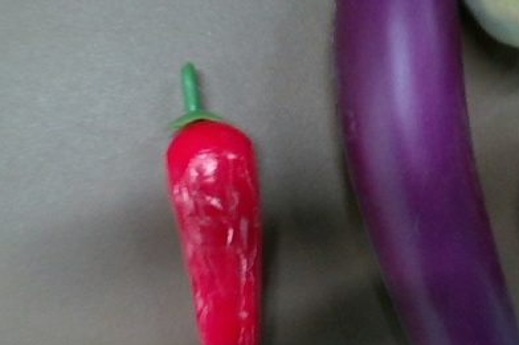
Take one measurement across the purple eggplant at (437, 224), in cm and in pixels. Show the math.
Physical size ~ 3.8 cm
Endpoints: (371, 239), (486, 214)
Size in pixels = sqrt((486 - 371)**2 + (239 - 214)**2) = 118 px
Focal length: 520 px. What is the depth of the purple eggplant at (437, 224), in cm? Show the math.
Depth = focal length * physical size / size in pixels = 520 * 3.8 / 118 = 16.7 cm
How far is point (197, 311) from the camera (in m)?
0.18
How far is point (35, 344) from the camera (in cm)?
19.6
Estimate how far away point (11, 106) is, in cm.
18.0
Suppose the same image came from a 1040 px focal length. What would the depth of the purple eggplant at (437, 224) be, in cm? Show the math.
Depth = focal length * physical size / size in pixels = 1040 * 3.8 / 118 = 33.5 cm
